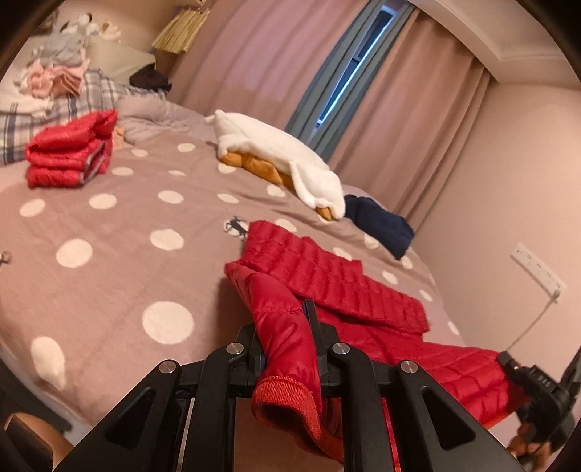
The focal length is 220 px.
what is distance of the spot at <419, 233> to the camera
(in centimetres) Roughly is fine. Tell me briefly.
That's 158 cm.

Need to know the nearer one: the folded navy garment located at <381, 225> or the dotted bedspread located at <109, 232>. Tell me briefly.
The dotted bedspread, it seems.

Please determine whether the spot at <127, 155> is closer to the camera than the spot at <251, 146>.
Yes.

What's the distance to the spot at <274, 88> from the camera position? (in centimetres) Roughly is fine. Tell me briefly.
Roughly 122 cm from the viewpoint.

Let me know the depth of the spot at <268, 305>. (in centimetres) Roughly is fine. Tell me briefly.
It's about 10 cm away.

Q: distance between the dotted bedspread located at <109, 232> and the folded navy garment located at <381, 225>? (in centimetres) Roughly is fine. Tell me briefly.
The distance is about 84 cm.

